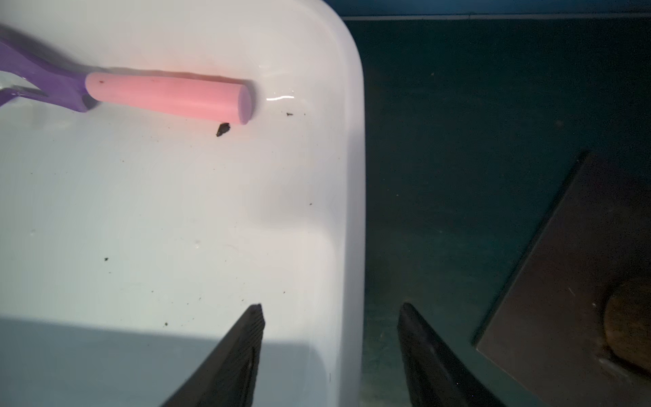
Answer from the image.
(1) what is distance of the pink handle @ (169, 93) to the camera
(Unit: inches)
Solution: 5.9 inches.
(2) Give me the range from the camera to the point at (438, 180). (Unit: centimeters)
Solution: 16.1 centimeters.
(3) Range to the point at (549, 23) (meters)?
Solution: 0.167 meters.
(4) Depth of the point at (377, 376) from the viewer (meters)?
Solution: 0.149 meters.
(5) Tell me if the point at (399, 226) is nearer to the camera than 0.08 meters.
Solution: No.
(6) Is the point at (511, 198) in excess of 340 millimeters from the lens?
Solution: No.
